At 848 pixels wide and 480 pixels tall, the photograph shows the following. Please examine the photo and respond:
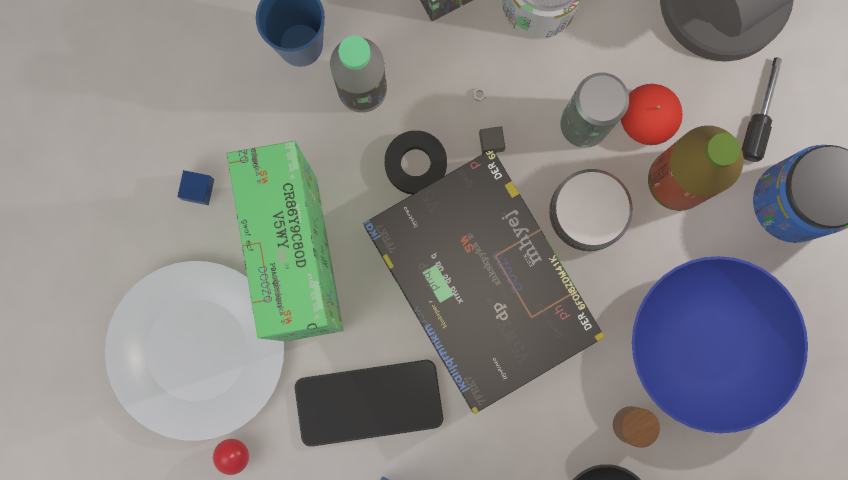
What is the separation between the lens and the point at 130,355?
1288 mm

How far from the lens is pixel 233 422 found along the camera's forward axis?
4.193 feet

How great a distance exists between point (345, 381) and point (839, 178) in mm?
539

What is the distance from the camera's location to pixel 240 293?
129.3 cm

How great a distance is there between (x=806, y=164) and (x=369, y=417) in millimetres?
511

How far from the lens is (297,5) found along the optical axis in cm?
127.4

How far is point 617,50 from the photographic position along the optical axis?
1331 mm

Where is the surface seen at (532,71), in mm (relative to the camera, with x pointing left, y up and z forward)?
(-118, 183, 1329)

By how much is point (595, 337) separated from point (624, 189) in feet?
0.535

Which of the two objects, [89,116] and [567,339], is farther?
[89,116]

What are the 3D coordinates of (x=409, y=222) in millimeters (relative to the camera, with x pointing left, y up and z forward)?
(15, 18, 1244)

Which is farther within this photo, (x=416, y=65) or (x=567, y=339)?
(x=416, y=65)

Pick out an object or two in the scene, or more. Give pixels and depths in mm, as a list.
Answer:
- plate (191, 352): 1294 mm

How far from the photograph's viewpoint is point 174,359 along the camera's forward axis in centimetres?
129.4

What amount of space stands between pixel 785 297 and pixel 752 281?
38 mm

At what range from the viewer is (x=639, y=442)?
123.7 cm

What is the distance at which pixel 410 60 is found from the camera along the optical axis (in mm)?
1329
